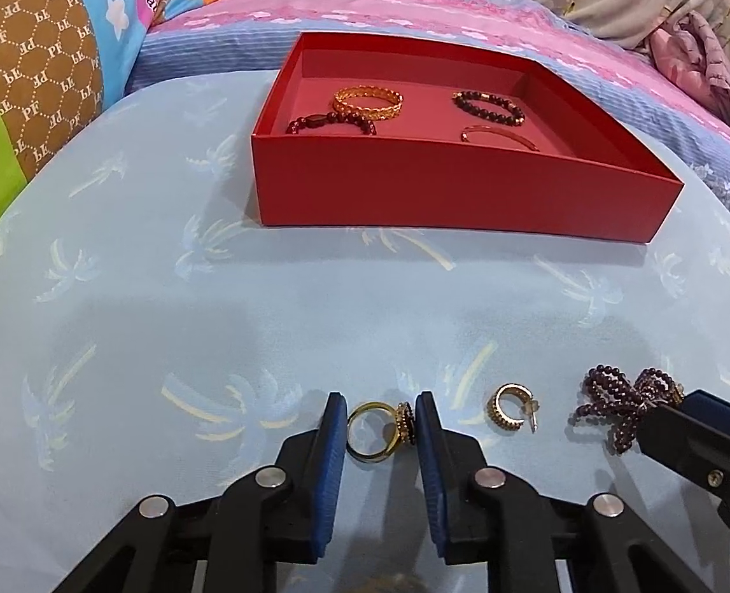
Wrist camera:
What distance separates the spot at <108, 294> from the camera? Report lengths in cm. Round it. 15 cm
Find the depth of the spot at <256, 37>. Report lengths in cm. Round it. 37 cm
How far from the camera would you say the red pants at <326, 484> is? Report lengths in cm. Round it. Not in frame
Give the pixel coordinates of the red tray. <443, 194>
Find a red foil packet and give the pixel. Not in view
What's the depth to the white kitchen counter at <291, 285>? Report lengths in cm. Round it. No white kitchen counter in this image
